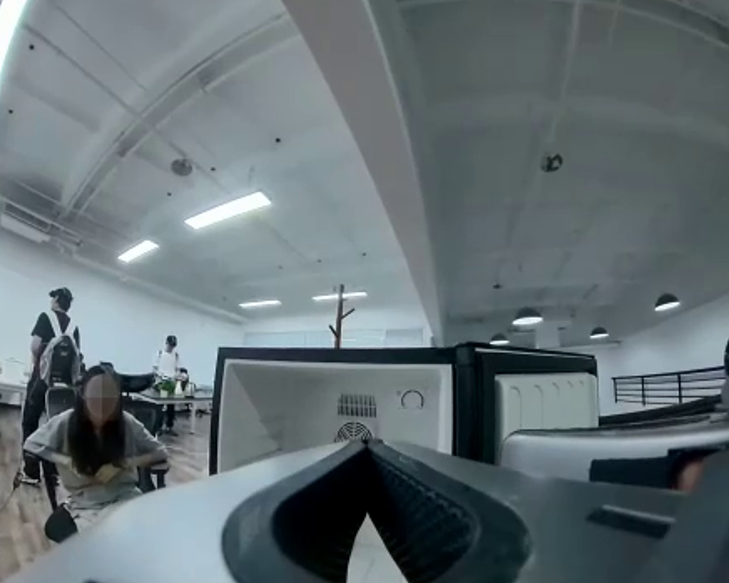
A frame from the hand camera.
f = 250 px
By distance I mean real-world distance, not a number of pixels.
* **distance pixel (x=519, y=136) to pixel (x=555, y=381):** 2.9 m
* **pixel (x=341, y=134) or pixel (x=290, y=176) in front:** pixel (x=341, y=134)
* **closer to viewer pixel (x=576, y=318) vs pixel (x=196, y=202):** pixel (x=196, y=202)
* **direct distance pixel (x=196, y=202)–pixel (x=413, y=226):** 3.5 m
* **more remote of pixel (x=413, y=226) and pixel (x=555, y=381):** pixel (x=413, y=226)
